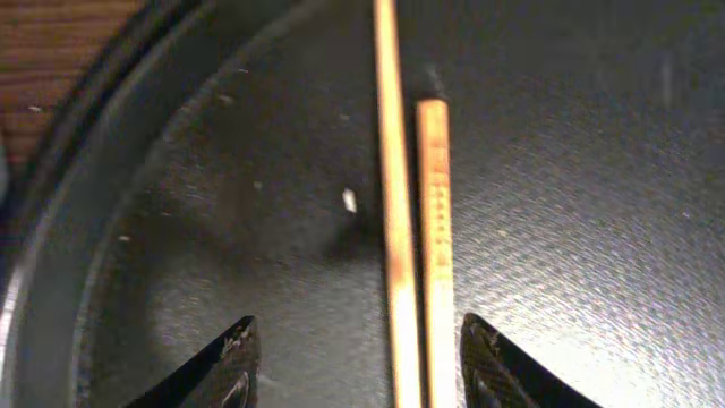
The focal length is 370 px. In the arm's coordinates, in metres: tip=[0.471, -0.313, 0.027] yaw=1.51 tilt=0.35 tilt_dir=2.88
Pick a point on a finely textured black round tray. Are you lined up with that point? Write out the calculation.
Finely textured black round tray: at (589, 204)
Where the gripper would land: (355, 297)
Gap right in the picture ≈ 0.078 m
Gap up in the picture ≈ 0.031 m
Picture right, in the arm's axes = (cos(yaw), sin(yaw)) = (cos(1.51), sin(1.51)) = (0.061, 0.998)
Picture up, in the arm's axes = (-sin(yaw), cos(yaw)) = (-0.998, 0.061)
Move = gap right × picture right + gap up × picture up = 0.078 × (0.061, 0.998) + 0.031 × (-0.998, 0.061) = (-0.026, 0.080) m
Target = tip + move = (0.471, -0.313) + (-0.026, 0.080) = (0.445, -0.233) m
Distance to move = √((-0.026)² + 0.080²) = 0.084 m
Lined up (within 0.02 m)? 0.084 ≥ 0.02, so no
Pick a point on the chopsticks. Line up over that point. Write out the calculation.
Chopsticks: at (393, 228)
Where the gripper would land: (355, 297)
Gap right in the picture ≈ 0.012 m
Gap up in the picture ≈ 0.025 m
Picture right, in the arm's axes = (cos(yaw), sin(yaw)) = (cos(1.51), sin(1.51)) = (0.061, 0.998)
Picture up, in the arm's axes = (-sin(yaw), cos(yaw)) = (-0.998, 0.061)
Move = gap right × picture right + gap up × picture up = 0.012 × (0.061, 0.998) + 0.025 × (-0.998, 0.061) = (-0.024, 0.014) m
Target = tip + move = (0.471, -0.313) + (-0.024, 0.014) = (0.447, -0.299) m
Distance to move = √((-0.024)² + 0.014²) = 0.028 m
Lined up to begin with (within 0.02 m)? 0.028 ≥ 0.02, so no
